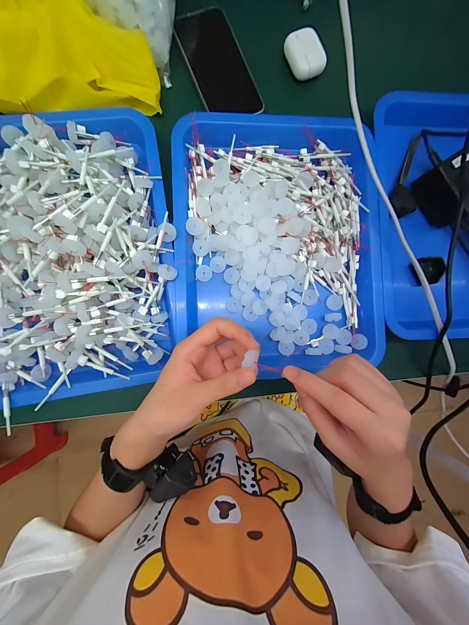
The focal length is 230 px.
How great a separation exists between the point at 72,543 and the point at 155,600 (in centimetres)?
12.5

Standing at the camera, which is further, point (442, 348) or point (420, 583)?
point (442, 348)

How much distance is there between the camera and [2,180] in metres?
0.24

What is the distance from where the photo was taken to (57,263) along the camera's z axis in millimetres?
256

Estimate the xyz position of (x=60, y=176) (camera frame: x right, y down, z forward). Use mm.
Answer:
(-189, -148, 250)

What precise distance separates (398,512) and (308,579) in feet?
0.34

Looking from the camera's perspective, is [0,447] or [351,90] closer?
[351,90]

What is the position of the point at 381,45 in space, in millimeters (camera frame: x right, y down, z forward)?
(250, -455, 392)

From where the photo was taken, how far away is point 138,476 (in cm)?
23.5

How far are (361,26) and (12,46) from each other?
51.0cm

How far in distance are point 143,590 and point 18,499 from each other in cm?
136.5

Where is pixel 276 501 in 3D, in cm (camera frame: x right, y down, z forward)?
(4.7, 21.0, 25.6)

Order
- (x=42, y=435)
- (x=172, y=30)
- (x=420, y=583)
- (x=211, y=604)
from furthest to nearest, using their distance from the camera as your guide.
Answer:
1. (x=42, y=435)
2. (x=172, y=30)
3. (x=420, y=583)
4. (x=211, y=604)

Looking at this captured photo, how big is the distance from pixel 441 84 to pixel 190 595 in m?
0.74

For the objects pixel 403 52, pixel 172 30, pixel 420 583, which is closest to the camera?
pixel 420 583

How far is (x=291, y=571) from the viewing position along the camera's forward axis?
18.9cm

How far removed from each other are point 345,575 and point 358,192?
0.40 metres

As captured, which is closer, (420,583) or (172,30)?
(420,583)

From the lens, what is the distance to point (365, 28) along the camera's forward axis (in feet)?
1.27

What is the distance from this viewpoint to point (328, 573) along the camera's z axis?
19.0 centimetres

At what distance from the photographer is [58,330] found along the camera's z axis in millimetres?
247

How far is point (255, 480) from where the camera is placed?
29.2 cm

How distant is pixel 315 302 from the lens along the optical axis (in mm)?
313
